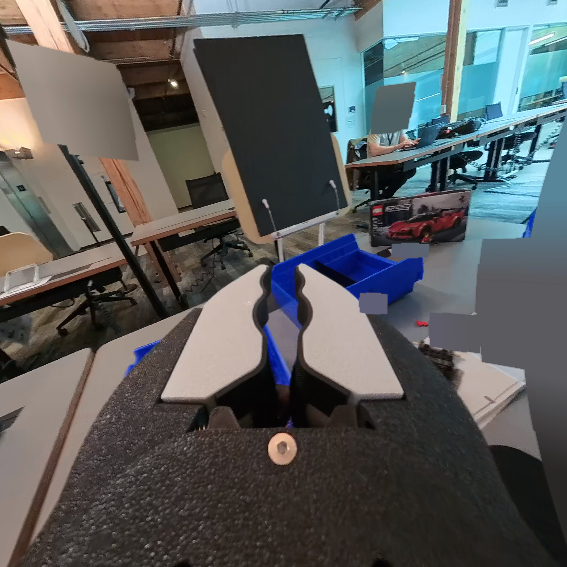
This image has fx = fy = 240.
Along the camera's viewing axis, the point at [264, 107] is 58cm out.
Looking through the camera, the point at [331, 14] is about 404cm away.
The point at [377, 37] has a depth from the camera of 437cm.
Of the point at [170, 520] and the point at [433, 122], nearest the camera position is the point at [170, 520].
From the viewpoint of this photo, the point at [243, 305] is 10cm away.
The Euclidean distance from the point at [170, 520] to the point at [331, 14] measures 617cm.
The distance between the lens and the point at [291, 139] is 61cm.
